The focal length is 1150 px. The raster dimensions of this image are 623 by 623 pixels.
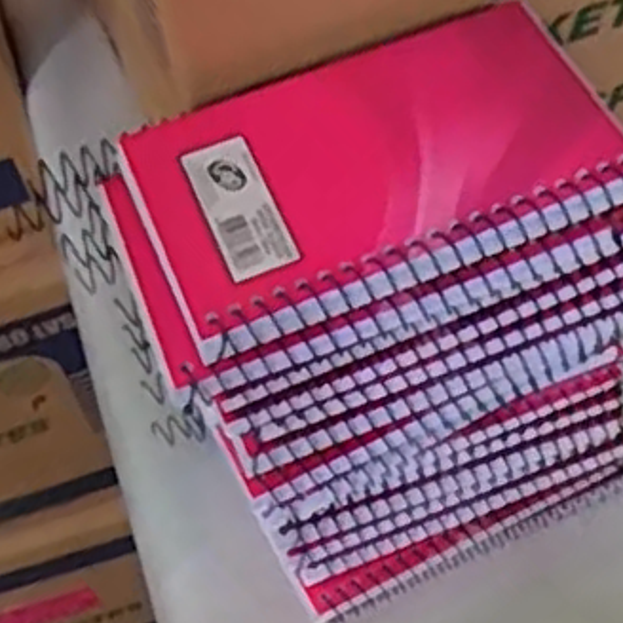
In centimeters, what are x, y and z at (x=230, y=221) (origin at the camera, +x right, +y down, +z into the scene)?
(-2.2, -2.4, 31.9)

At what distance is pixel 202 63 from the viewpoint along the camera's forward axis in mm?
359

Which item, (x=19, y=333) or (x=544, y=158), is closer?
(x=544, y=158)

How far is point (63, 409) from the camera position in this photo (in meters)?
0.78

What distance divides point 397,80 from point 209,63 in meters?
0.06

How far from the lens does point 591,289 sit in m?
0.34

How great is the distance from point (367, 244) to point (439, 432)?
8.3 centimetres

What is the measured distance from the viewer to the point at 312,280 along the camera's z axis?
0.30 meters

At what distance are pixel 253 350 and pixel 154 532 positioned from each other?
17.8 cm

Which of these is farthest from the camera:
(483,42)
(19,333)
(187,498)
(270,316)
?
(19,333)

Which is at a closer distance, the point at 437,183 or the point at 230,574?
the point at 437,183

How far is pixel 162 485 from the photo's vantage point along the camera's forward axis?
45.9 cm

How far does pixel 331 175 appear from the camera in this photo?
32.2 centimetres

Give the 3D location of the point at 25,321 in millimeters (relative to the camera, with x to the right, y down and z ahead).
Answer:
(-170, 7, 695)

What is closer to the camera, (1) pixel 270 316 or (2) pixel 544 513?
(1) pixel 270 316

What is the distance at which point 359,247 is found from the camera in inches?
12.15

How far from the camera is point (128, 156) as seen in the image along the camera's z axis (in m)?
0.34

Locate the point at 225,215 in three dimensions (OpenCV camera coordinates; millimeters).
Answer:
(-24, -26, 322)

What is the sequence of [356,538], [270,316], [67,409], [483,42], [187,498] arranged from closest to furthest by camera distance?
1. [270,316]
2. [483,42]
3. [356,538]
4. [187,498]
5. [67,409]

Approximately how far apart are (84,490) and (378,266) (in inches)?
25.07

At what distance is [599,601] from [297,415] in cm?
15.6

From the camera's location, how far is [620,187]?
31.0 centimetres
